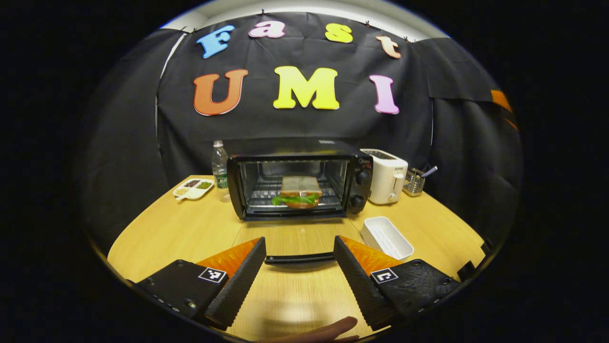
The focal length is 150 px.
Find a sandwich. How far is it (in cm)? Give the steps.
Position in the image: (299, 196)
Endpoints: (279, 192), (321, 192)
Size in pixels = 321 − 279 = 42 px
Actual size ≈ 10.1 cm
Depth = focal length × actual size ÷ size in pixels = 150 × 10.1 ÷ 42 = 36.1 cm
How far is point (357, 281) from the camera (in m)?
0.073
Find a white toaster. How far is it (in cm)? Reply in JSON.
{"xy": [390, 167], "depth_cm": 39.3}
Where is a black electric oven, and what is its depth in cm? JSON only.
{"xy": [265, 160], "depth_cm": 31.1}
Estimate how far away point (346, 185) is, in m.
0.355
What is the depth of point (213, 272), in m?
0.062
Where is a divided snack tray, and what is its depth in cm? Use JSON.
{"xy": [191, 184], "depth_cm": 53.8}
